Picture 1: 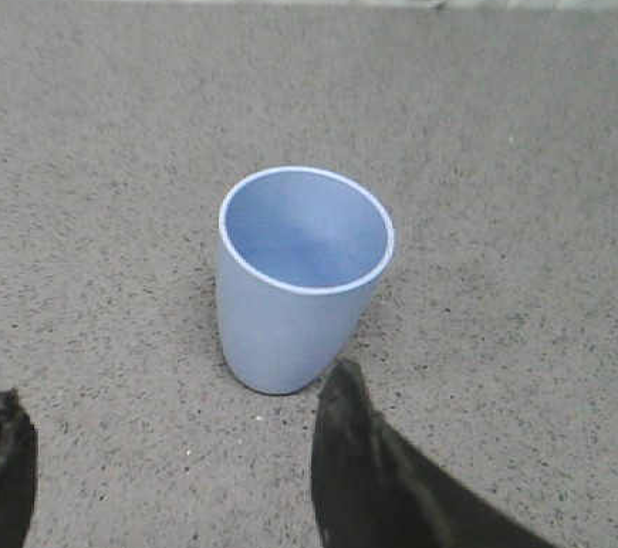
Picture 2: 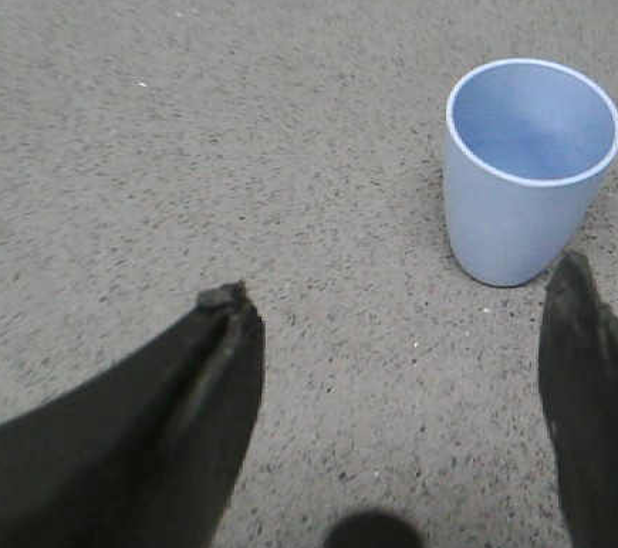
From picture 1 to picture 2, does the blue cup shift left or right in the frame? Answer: Right.
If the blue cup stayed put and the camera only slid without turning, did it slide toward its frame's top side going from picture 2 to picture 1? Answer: Yes.
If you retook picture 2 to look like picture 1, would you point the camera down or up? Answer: Up.
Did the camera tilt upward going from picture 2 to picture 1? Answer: Yes.
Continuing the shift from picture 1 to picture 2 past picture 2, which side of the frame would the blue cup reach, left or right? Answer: Right.
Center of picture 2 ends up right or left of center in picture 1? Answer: Left.
